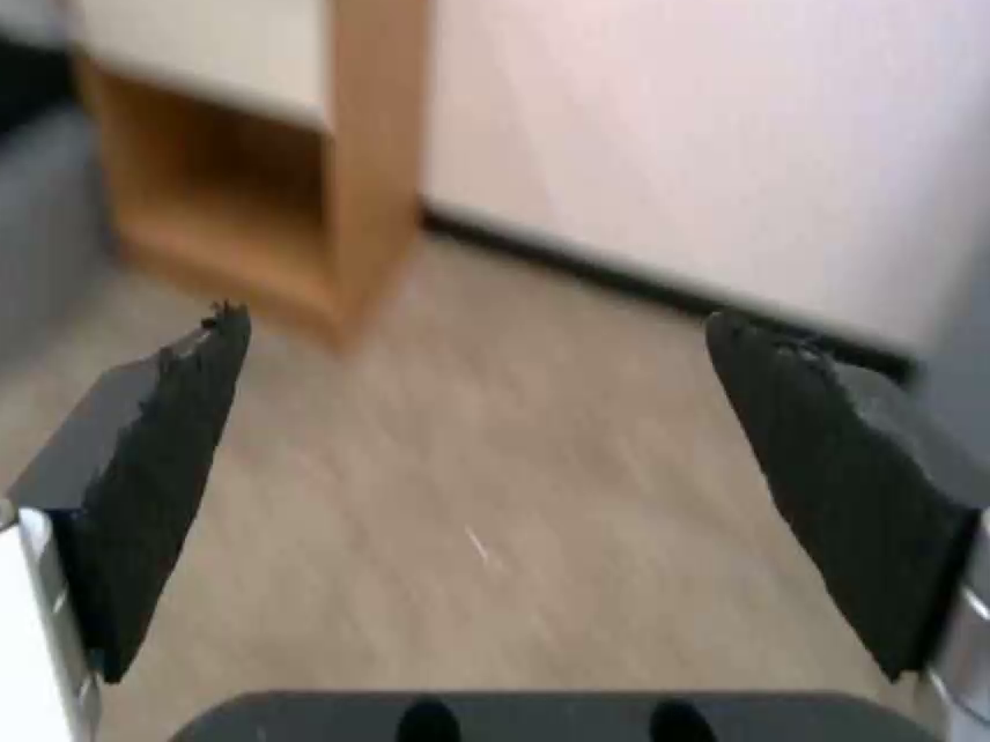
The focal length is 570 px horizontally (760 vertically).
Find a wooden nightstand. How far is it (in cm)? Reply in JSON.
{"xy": [251, 64], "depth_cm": 66.7}
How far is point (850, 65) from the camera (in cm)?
75.0
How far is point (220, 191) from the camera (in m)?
0.97
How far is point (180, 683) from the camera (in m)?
0.52
